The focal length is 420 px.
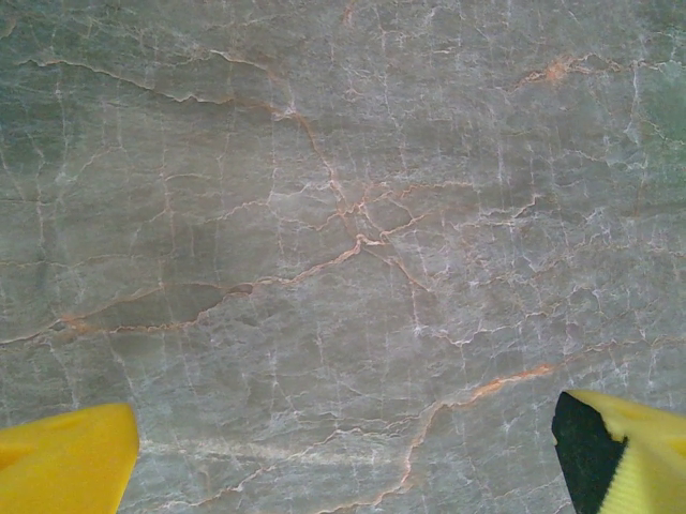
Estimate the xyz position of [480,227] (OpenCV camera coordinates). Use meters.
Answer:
(0.075, -0.016, 0.220)

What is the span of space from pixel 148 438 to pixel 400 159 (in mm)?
166

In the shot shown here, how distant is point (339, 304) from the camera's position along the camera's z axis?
19.6cm

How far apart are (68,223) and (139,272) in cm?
3.2

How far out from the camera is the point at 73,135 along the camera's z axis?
161 mm

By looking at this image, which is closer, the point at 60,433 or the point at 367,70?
the point at 60,433

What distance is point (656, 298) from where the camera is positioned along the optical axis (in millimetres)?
262

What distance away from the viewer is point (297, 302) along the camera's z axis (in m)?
0.190

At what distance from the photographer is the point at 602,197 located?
9.72 inches

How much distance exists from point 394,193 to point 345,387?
95 mm

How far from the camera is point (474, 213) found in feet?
0.717

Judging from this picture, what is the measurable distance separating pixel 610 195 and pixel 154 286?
0.833 ft

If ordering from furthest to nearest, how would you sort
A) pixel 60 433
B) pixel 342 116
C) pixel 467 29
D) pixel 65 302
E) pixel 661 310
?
pixel 661 310 → pixel 467 29 → pixel 342 116 → pixel 65 302 → pixel 60 433

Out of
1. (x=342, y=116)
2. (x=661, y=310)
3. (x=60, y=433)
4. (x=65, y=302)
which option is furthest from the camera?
(x=661, y=310)

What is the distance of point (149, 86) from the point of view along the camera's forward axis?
16.9 cm

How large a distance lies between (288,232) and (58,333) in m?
0.098

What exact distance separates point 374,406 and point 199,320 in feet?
0.301

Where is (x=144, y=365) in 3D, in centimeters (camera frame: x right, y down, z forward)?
(-7.8, 4.4, 17.0)

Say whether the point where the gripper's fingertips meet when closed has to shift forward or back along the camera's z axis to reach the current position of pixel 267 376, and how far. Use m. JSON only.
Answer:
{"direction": "forward", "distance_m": 0.092}

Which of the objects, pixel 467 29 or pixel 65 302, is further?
pixel 467 29

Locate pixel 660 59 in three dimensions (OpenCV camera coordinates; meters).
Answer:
(0.201, -0.124, 0.260)

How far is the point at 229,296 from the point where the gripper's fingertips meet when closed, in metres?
0.100

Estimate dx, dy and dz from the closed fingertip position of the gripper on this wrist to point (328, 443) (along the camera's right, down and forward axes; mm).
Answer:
(-6, 52, 101)

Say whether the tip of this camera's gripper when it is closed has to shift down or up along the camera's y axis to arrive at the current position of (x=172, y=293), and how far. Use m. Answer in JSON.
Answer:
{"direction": "up", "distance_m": 0.020}

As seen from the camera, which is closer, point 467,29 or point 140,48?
point 140,48

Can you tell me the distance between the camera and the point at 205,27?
0.175 meters

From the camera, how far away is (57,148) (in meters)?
0.159
